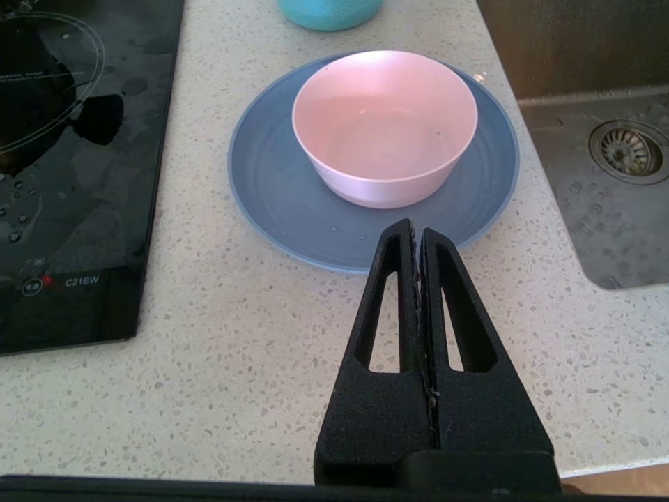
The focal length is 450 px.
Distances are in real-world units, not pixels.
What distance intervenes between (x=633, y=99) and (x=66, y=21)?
731 millimetres

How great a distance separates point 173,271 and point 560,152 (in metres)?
0.55

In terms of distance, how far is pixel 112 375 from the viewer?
273mm

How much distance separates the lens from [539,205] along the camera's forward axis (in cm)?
30.4

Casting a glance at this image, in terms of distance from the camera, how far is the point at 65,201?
1.109ft

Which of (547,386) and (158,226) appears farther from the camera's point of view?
(158,226)

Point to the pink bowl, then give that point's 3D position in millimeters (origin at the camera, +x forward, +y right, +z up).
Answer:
(385,132), at (328, 38, 85)

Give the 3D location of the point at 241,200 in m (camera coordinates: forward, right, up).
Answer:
(0.286, -0.056, 0.031)

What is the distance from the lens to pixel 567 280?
10.79 inches

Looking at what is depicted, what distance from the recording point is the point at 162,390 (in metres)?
0.26

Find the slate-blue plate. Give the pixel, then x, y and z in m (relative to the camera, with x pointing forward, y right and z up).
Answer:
(270,182), at (0.313, -0.042, 0.046)

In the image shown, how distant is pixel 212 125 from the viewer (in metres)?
0.37

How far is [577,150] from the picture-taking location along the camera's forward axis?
61.9cm

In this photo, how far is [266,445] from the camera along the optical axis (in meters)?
0.24

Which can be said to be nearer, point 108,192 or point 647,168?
point 108,192

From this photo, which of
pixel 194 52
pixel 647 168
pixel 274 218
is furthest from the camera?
pixel 647 168

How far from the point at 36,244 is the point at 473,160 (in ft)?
0.99

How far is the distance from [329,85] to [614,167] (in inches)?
18.69

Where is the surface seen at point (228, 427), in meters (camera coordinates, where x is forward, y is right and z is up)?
(0.250, -0.057, -0.095)
